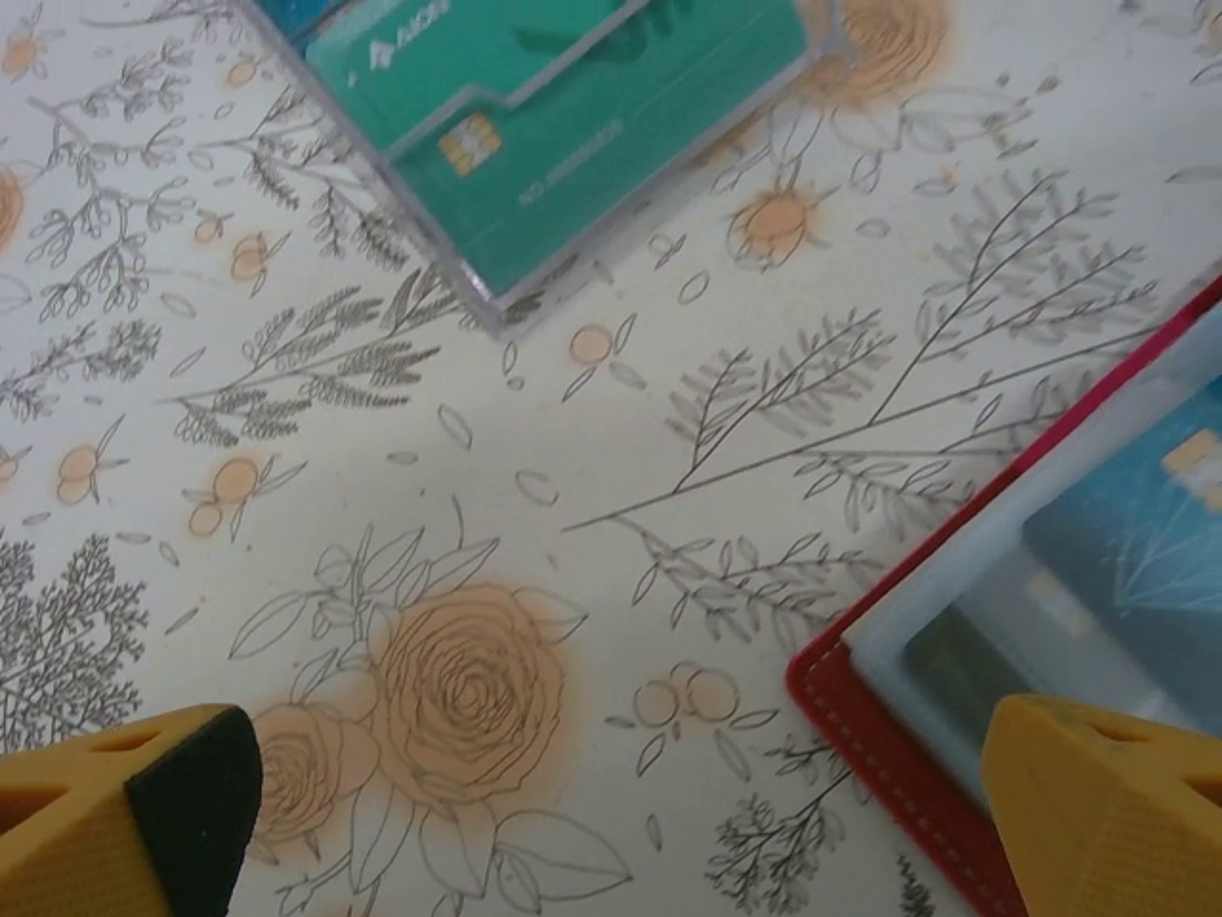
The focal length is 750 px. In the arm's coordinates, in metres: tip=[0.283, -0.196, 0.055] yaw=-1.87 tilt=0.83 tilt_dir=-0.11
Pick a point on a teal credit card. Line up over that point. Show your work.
Teal credit card: pixel (520, 115)
Where the gripper would land: (672, 741)
Offset right in the image: about -0.020 m
Offset up in the image: about 0.117 m
Image right, in the arm's axes = (cos(yaw), sin(yaw)) = (cos(-1.87), sin(-1.87)) = (-0.295, -0.956)
Image up, in the arm's axes = (-sin(yaw), cos(yaw)) = (0.956, -0.295)
Move = offset right * image right + offset up * image up = -0.020 * (-0.295, -0.956) + 0.117 * (0.956, -0.295) = (0.118, -0.015) m
Goal = tip + move = (0.283, -0.196) + (0.118, -0.015) = (0.401, -0.211) m
Distance to move = sqrt(0.118^2 + (-0.015)^2) = 0.119 m
Already lined up (within 0.02 m)? 0.119 >= 0.02, so no
